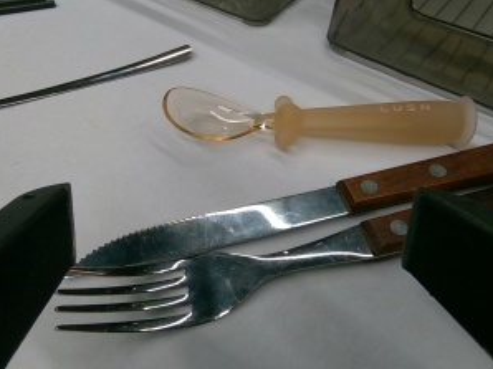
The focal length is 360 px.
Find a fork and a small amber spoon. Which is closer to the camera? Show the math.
Fork: at (217, 280), depth ≈ 12.4 cm
Small amber spoon: at (404, 123), depth ≈ 14.8 cm
Depths: 12.4 < 14.8
Closer: fork
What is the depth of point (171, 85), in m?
0.190
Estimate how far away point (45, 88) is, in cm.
19.7
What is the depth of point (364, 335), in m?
0.111
